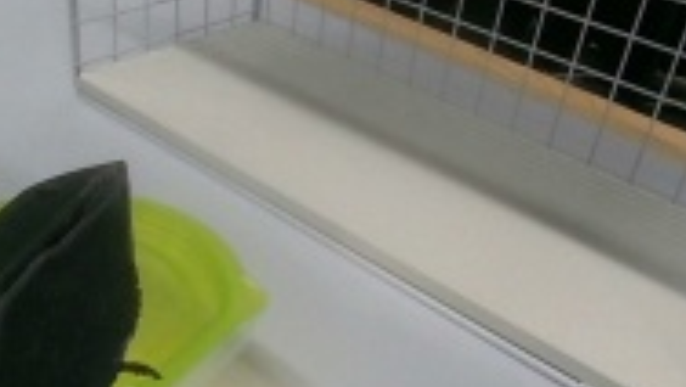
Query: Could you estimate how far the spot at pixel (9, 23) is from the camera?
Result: 55.2 cm.
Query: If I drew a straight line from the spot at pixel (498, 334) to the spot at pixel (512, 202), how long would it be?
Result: 9.2 cm.
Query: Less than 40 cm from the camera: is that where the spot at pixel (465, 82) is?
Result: No.
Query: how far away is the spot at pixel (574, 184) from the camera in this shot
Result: 43.5 cm.
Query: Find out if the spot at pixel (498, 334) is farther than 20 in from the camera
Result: No.
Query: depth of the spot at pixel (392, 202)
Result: 39.8 cm.
